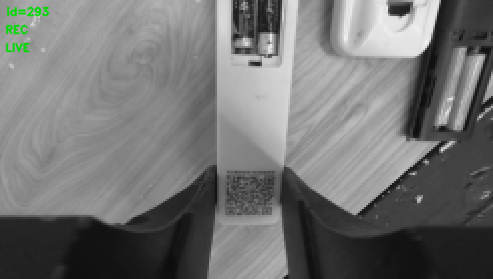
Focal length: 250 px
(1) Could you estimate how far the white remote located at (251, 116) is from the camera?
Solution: 12.1cm
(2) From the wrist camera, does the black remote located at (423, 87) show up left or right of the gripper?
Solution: right
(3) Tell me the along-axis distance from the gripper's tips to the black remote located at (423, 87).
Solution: 3.1cm
